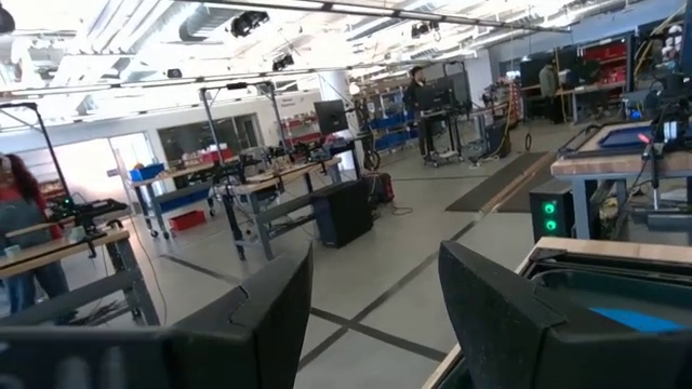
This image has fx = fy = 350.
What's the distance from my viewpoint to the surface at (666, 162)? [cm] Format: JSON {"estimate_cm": 131.6}
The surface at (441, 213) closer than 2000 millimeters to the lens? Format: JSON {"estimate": false}
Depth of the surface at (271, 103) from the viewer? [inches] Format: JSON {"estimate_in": 210.8}
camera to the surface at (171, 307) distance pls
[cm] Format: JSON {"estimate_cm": 304.8}
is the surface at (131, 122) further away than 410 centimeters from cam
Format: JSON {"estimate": true}
